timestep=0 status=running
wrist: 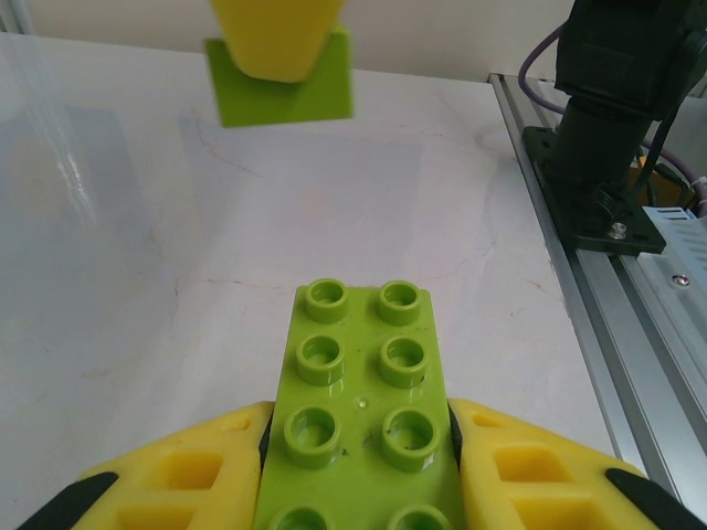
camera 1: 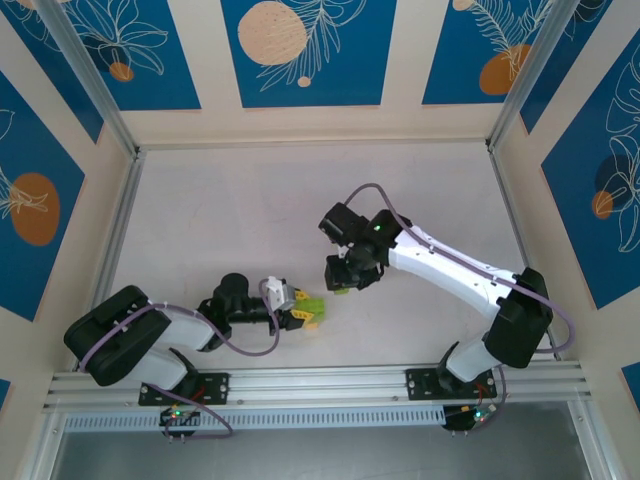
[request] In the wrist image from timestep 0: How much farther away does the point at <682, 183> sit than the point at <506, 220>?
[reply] Roughly 0.050 m
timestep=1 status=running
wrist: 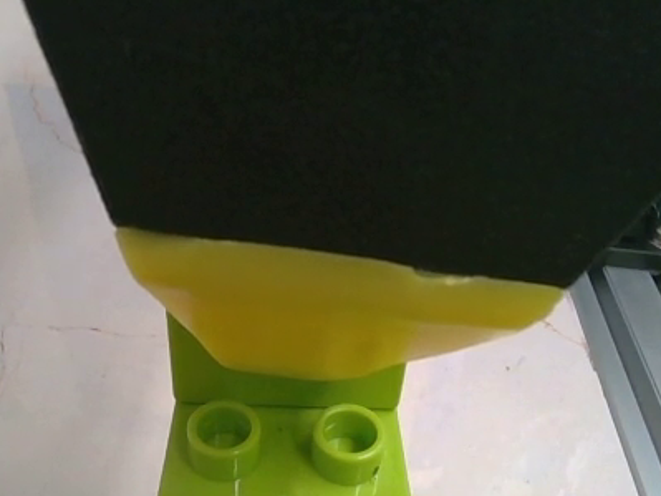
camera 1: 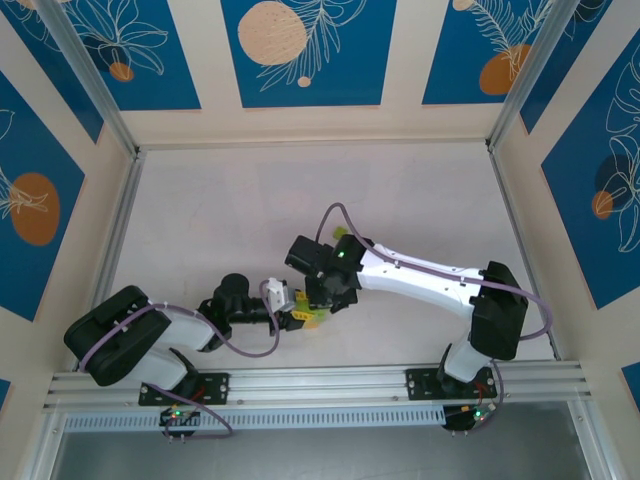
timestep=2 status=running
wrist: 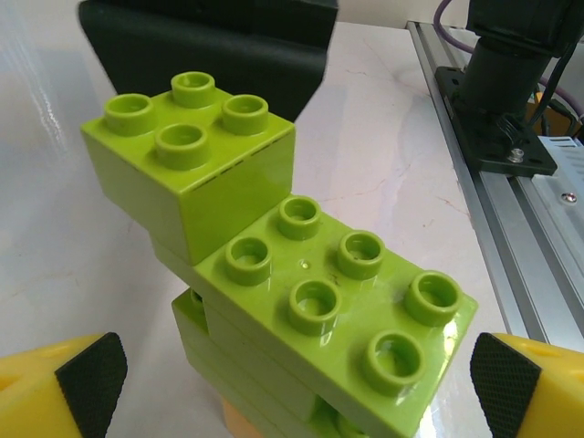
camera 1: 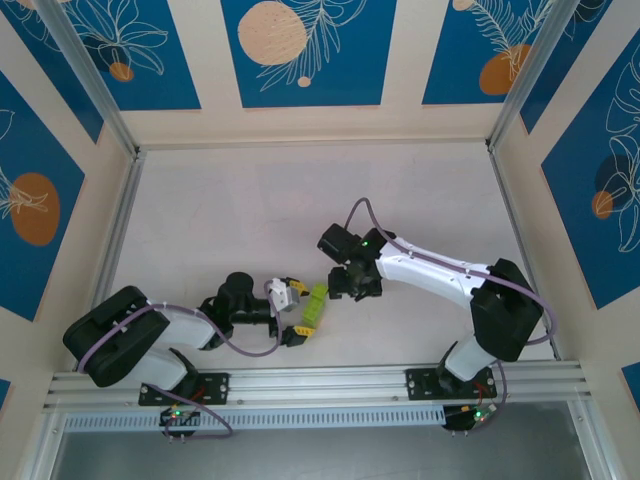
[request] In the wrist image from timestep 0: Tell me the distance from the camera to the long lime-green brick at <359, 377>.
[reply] Roughly 0.084 m
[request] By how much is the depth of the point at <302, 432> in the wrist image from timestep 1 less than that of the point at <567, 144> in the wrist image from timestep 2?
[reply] 0.244 m
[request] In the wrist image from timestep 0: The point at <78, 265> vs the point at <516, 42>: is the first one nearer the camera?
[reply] Yes
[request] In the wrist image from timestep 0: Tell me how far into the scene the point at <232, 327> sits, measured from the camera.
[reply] Roughly 0.229 m
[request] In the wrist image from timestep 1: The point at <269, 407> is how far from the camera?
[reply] Roughly 0.091 m
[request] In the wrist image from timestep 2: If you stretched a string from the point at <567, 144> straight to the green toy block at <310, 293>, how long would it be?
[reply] Roughly 0.375 m
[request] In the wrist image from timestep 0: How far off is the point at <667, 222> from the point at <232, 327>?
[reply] Roughly 0.337 m
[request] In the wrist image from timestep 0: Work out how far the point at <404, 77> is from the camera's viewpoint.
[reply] Roughly 0.577 m
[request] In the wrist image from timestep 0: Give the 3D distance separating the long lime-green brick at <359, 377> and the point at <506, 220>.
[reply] Roughly 0.273 m
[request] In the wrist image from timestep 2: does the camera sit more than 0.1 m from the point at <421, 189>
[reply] Yes
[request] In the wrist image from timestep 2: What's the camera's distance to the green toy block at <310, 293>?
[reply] Roughly 0.067 m
